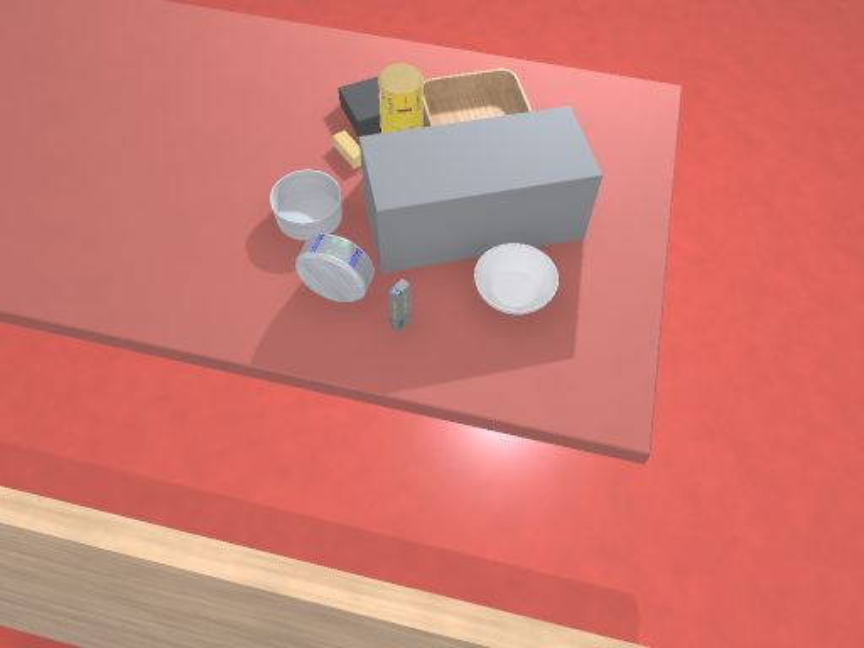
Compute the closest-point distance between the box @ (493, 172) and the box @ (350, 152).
about 2.3 in
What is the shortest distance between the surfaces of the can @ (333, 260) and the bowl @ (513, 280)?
about 4.5 in
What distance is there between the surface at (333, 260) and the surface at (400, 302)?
about 3.3 in
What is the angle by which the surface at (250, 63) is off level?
about 0 degrees
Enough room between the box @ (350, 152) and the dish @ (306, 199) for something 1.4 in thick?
yes
